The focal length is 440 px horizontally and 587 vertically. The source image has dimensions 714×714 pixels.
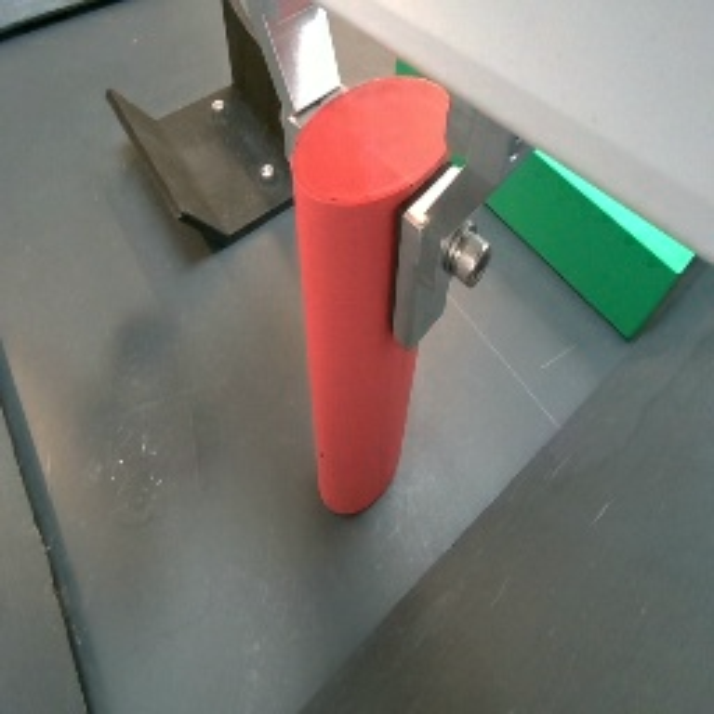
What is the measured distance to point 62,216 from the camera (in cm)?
30.7

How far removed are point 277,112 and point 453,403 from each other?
0.667 feet

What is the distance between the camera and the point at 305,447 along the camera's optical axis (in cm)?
24.2

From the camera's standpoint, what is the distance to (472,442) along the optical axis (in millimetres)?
247

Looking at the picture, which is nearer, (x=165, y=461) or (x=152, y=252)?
(x=165, y=461)

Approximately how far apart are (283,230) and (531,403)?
186 millimetres

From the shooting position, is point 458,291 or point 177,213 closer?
point 177,213

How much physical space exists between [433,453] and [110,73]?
372mm

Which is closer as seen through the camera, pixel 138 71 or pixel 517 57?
pixel 517 57

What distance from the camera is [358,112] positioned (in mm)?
133

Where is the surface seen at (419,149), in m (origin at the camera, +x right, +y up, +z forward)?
(0.020, 0.045, 0.125)

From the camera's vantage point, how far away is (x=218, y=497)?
8.97 inches

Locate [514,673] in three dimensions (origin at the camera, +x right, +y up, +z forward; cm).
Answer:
(5.7, -8.2, 14.9)

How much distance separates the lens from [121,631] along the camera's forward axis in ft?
0.655

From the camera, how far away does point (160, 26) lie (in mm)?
418

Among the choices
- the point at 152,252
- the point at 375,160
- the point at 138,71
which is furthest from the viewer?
the point at 138,71

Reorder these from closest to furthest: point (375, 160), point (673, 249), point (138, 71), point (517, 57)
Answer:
point (517, 57)
point (375, 160)
point (673, 249)
point (138, 71)

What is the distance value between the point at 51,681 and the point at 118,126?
0.304 metres

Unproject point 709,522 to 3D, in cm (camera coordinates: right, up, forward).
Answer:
(13.1, -4.5, 15.6)

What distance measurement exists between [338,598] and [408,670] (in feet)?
0.157

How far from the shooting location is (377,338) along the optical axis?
152mm

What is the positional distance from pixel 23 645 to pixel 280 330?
16.7 cm

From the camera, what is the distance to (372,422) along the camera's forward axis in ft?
0.601
